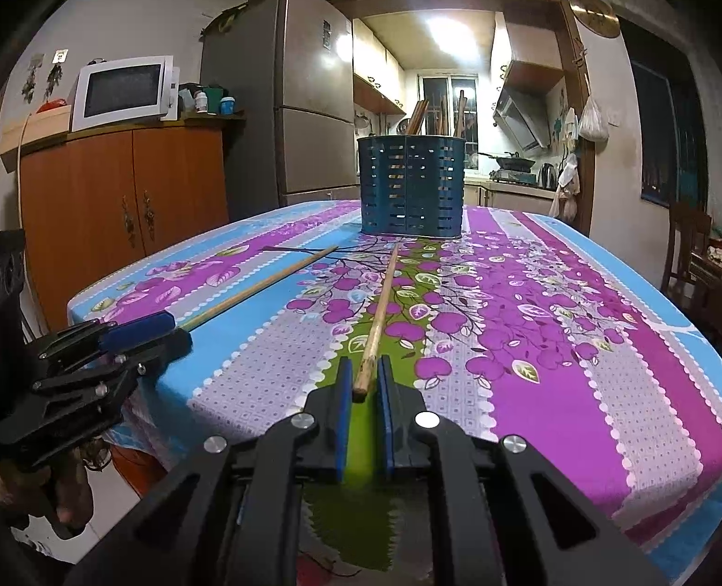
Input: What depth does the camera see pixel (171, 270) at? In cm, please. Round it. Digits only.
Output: 31
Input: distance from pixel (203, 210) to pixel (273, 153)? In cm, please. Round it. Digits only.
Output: 34
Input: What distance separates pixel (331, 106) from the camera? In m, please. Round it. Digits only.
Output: 1.10
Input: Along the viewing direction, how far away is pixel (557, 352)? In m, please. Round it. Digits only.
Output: 0.13
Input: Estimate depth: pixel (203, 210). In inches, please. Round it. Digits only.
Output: 36
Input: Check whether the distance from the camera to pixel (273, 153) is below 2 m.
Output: Yep
